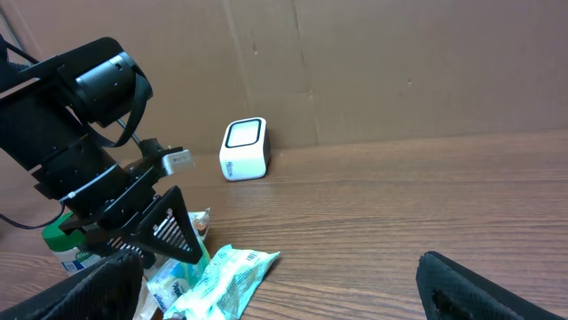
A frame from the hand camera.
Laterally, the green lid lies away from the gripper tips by 28 centimeters to the left.
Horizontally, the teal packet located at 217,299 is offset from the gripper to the left.
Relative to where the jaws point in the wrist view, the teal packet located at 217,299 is 17 centimeters down.
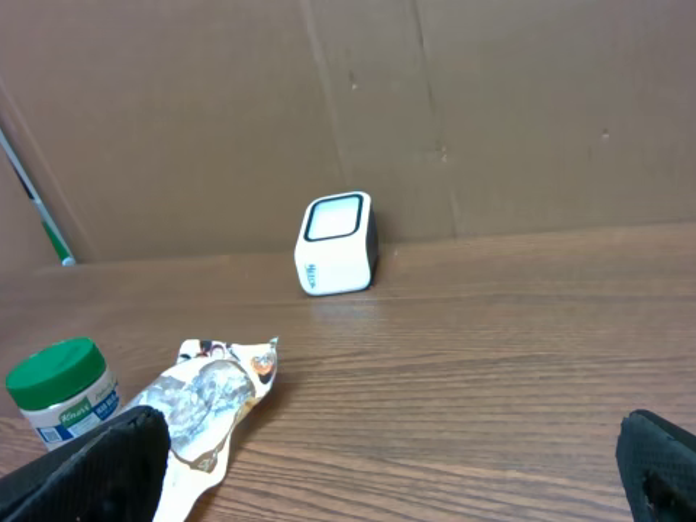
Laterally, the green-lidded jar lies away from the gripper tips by 27 centimeters to the left.
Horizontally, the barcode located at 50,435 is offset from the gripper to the left.
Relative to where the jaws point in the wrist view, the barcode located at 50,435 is 22 centimeters down.
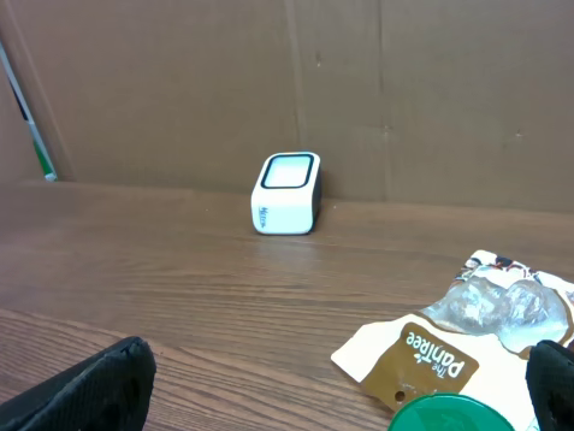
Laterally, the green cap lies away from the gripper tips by 5 centimeters to the right.
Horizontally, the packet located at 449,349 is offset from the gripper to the right.
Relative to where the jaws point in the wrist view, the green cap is 10 centimeters down.
